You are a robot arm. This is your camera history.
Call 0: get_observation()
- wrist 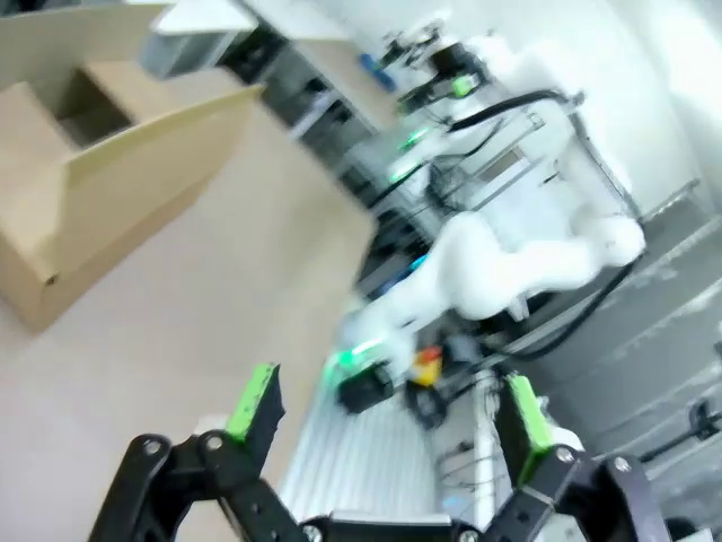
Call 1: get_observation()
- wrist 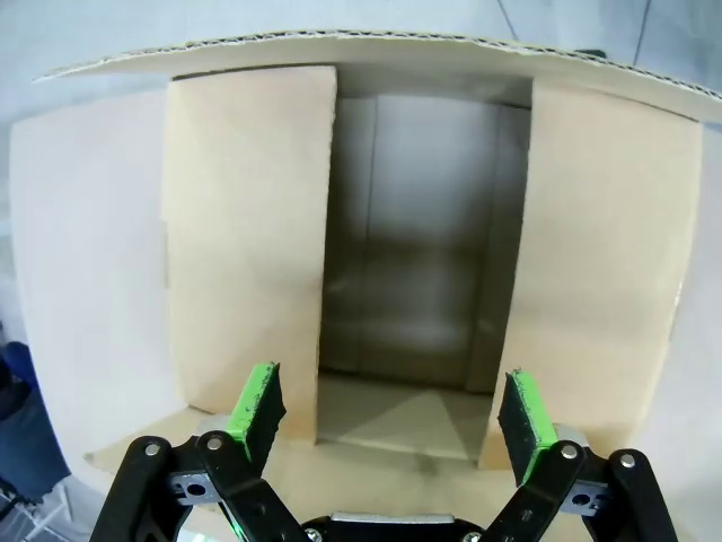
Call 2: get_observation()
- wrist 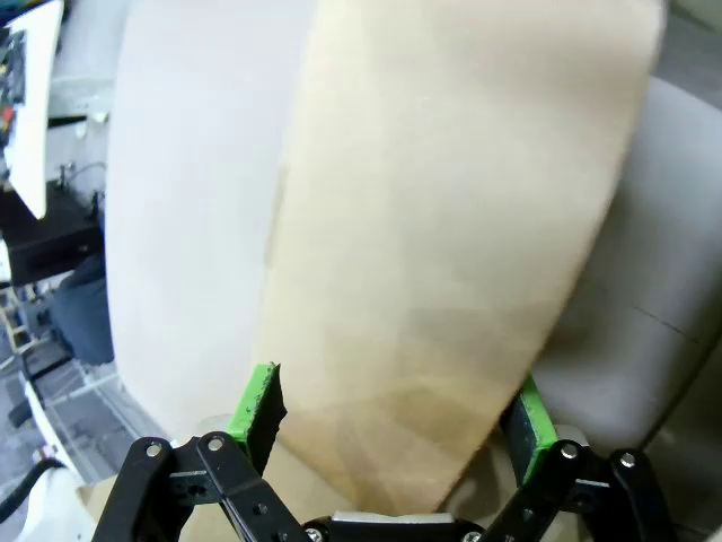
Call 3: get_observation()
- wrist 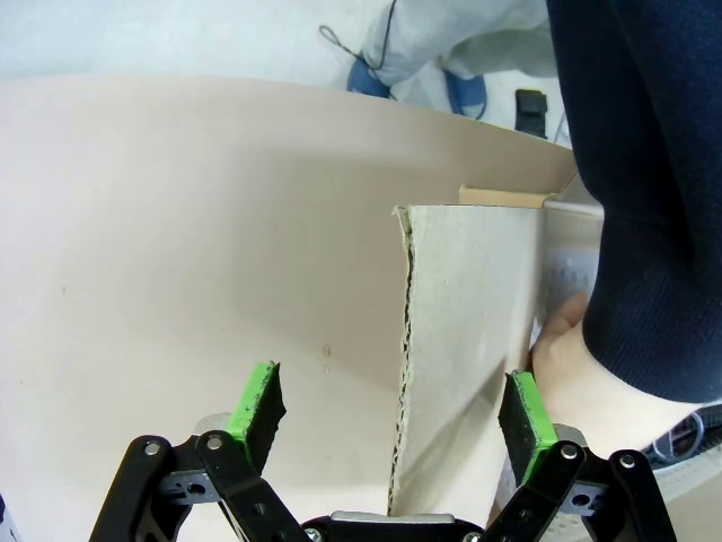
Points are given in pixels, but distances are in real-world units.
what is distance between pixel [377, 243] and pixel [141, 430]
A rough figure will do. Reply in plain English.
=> The segment joining pixel [377, 243] and pixel [141, 430] has a length of 0.2 m.
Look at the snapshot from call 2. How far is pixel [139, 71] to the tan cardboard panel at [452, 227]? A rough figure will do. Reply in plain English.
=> A string stretched from pixel [139, 71] to the tan cardboard panel at [452, 227] would measure 0.4 m.
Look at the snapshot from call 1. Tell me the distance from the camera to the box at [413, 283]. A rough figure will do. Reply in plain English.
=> The box at [413, 283] has a depth from the camera of 0.3 m.
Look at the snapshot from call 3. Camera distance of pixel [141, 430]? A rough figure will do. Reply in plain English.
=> The camera sees pixel [141, 430] at a depth of 0.3 m.
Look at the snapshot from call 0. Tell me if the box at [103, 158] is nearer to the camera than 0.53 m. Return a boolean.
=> True
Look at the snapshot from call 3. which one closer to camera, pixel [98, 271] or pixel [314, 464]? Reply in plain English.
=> Looking at pixel [98, 271] and pixel [314, 464], what sits nearer the lens is pixel [98, 271].
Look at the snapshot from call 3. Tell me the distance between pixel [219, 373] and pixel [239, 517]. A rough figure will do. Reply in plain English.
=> Pixel [219, 373] and pixel [239, 517] sit about 0.2 m from each other.
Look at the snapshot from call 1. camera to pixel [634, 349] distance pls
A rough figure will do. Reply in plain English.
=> The distance between the camera and pixel [634, 349] comes out to 0.2 m.
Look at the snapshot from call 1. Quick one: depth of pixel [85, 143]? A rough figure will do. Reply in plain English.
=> The camera is separated from pixel [85, 143] by 0.4 m.
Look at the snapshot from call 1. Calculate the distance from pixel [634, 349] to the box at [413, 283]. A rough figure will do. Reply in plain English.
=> The box at [413, 283] lies at a distance from pixel [634, 349] of about 0.2 m.
